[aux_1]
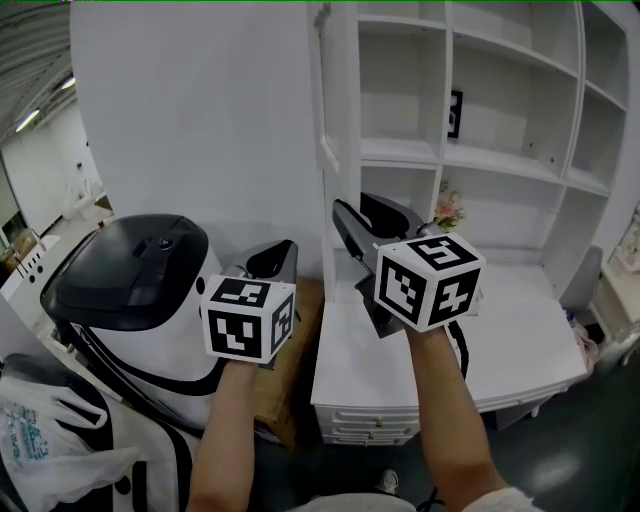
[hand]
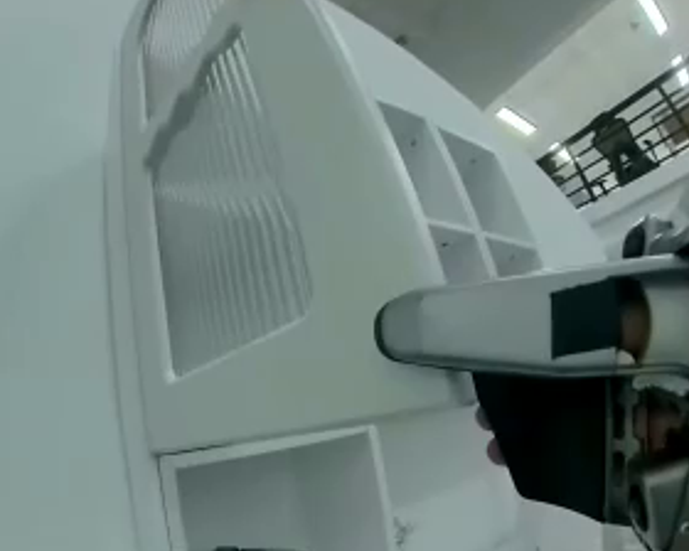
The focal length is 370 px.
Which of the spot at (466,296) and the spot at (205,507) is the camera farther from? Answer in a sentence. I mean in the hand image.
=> Of the spot at (466,296) and the spot at (205,507), the one farther from the camera is the spot at (205,507).
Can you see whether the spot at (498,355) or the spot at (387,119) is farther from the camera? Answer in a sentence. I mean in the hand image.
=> Between the spot at (498,355) and the spot at (387,119), the greater distance from the camera belongs to the spot at (387,119).
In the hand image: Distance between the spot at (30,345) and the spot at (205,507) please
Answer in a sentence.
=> The 3D distance between the spot at (30,345) and the spot at (205,507) comes to 39.1 centimetres.
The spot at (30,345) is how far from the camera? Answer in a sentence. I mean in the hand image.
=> Along the camera's viewing axis, the spot at (30,345) is 43.2 centimetres out.
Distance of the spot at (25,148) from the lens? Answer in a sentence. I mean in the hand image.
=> The range from the camera to the spot at (25,148) is 56.4 centimetres.
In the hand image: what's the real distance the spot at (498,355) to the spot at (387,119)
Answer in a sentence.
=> The distance from the spot at (498,355) to the spot at (387,119) is 86.7 centimetres.
